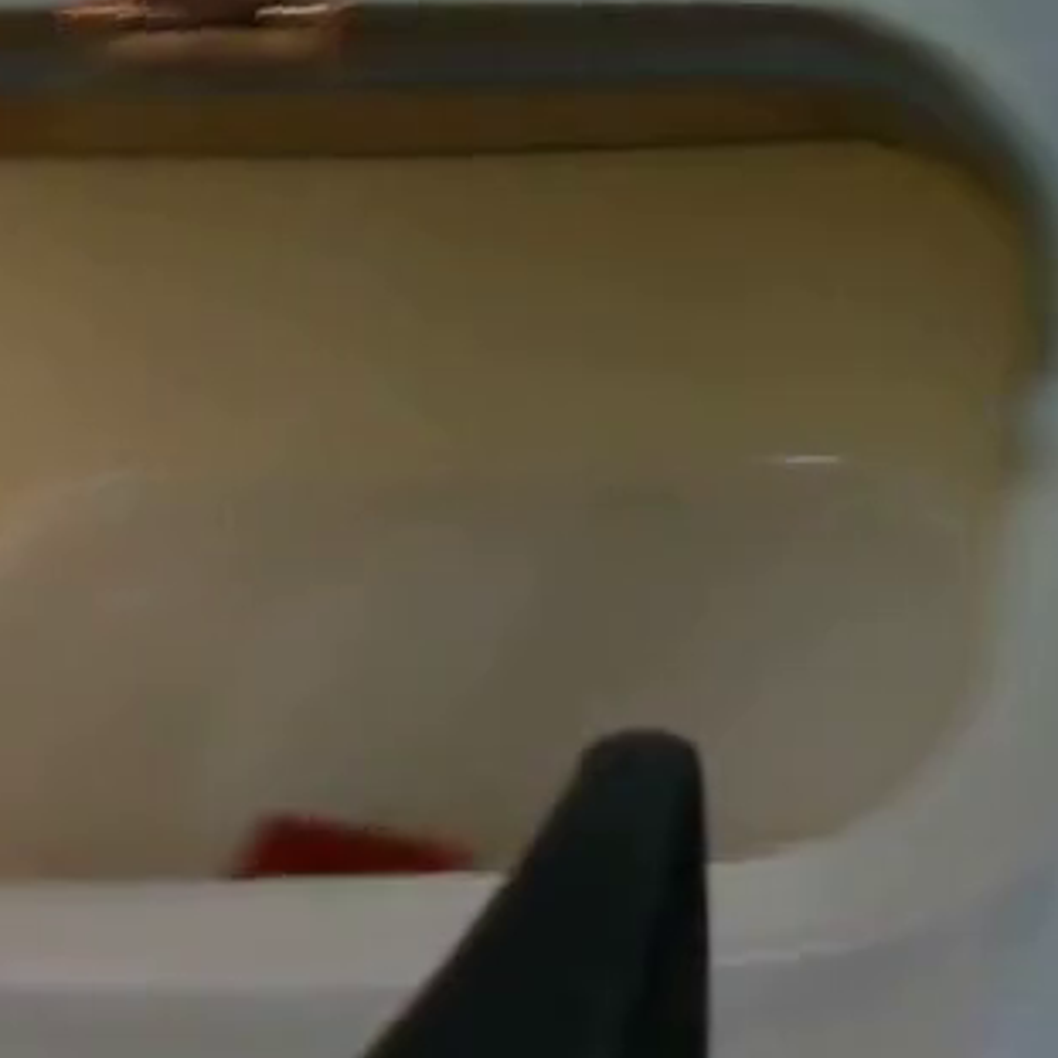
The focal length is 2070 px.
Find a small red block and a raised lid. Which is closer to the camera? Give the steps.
Small red block: pixel (348, 845), depth ≈ 54.2 cm
Raised lid: pixel (430, 22), depth ≈ 41.8 cm
Depths: 41.8 < 54.2
Closer: raised lid
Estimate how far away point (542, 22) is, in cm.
40.8
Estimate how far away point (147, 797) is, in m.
0.559
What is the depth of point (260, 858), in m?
0.542
